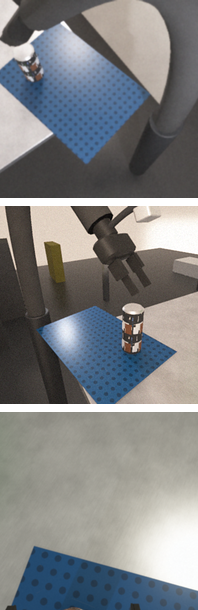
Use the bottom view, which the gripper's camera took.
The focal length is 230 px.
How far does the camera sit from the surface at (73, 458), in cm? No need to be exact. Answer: 39 cm from the camera.
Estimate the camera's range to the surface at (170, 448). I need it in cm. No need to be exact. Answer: Depth: 40 cm.
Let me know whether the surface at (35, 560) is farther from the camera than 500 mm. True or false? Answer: false
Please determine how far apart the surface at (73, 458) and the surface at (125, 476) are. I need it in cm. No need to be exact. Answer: Around 9 cm, point to point.
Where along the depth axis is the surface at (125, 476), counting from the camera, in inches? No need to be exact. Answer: 15 in from the camera.
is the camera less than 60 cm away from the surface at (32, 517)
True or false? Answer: true
